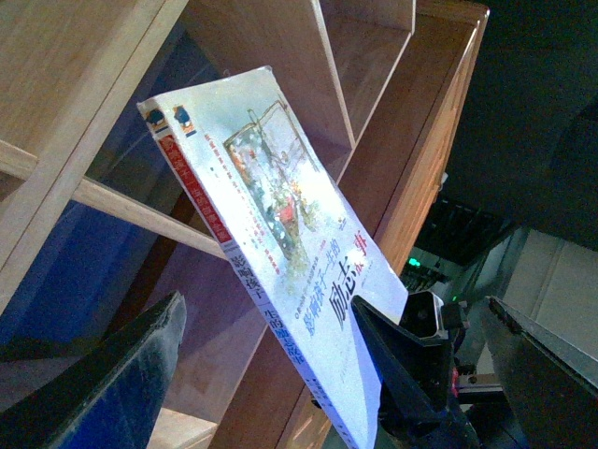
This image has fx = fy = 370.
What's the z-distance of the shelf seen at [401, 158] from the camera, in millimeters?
958
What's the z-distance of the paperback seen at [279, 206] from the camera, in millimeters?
232
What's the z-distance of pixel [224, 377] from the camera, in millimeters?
779
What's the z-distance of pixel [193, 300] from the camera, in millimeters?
838
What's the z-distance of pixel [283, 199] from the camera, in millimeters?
239
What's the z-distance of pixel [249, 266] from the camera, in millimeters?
187
